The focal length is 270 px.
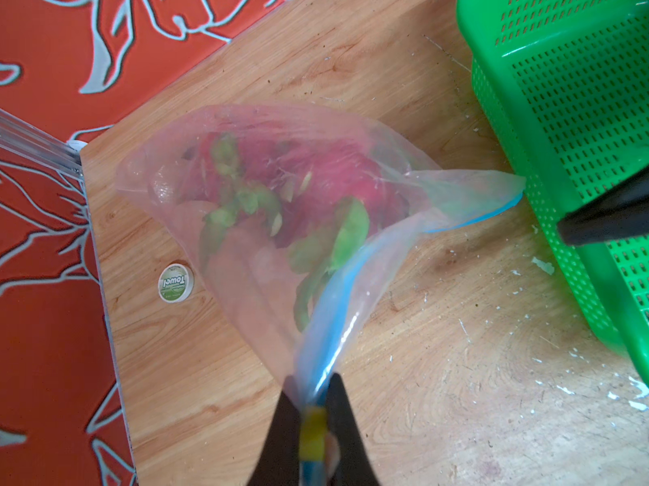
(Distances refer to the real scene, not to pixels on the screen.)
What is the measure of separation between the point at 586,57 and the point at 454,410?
1.196 feet

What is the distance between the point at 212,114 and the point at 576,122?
1.439ft

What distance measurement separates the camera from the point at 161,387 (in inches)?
12.69

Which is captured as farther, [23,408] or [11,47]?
[11,47]

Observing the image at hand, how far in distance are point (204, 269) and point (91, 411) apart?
0.208m

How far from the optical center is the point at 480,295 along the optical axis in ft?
0.898

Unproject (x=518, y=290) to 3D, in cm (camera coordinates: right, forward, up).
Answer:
(18.2, 26.8, -4.1)

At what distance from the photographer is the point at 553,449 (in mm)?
240

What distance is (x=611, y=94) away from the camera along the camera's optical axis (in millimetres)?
285

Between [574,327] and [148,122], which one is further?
[148,122]

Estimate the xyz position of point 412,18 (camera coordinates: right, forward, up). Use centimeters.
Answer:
(11.5, 35.8, 27.7)

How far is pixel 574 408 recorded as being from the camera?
0.794ft

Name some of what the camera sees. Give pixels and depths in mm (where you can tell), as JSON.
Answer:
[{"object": "wooden table", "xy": [442, 357], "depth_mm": 269}, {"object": "dragon fruit", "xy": [329, 177]}, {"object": "small round tin", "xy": [174, 282], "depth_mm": 347}, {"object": "zip-top bag", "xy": [252, 138]}]

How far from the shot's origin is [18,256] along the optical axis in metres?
0.321

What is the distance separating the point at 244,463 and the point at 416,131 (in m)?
0.390

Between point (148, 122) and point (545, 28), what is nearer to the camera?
point (545, 28)

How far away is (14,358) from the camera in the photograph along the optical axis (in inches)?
10.88

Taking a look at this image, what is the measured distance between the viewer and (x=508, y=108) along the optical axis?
8.71 inches
